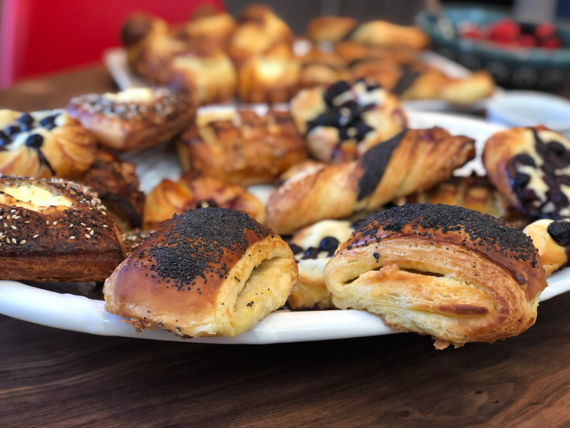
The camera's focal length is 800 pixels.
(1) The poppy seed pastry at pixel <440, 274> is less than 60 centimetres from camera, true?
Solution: Yes
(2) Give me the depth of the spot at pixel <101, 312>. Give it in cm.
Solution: 32.6
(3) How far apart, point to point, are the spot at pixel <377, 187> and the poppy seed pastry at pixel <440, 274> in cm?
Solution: 10.6
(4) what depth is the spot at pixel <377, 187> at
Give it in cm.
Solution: 42.8
